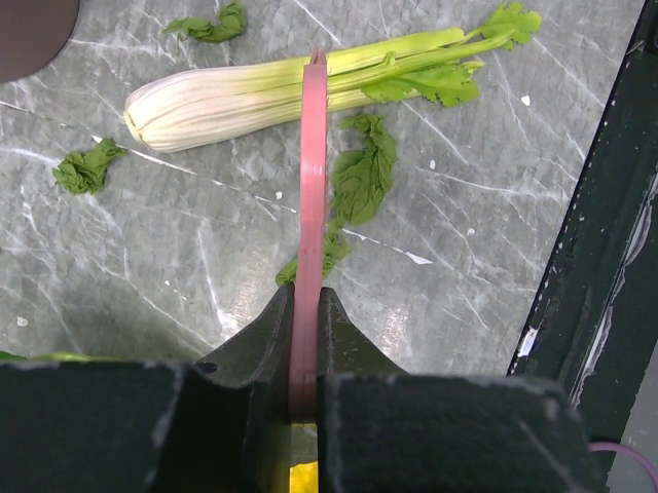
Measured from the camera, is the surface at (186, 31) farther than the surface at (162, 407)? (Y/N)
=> Y
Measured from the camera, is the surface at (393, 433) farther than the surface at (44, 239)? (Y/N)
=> N
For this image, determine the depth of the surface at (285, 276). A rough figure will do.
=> approximately 36 cm
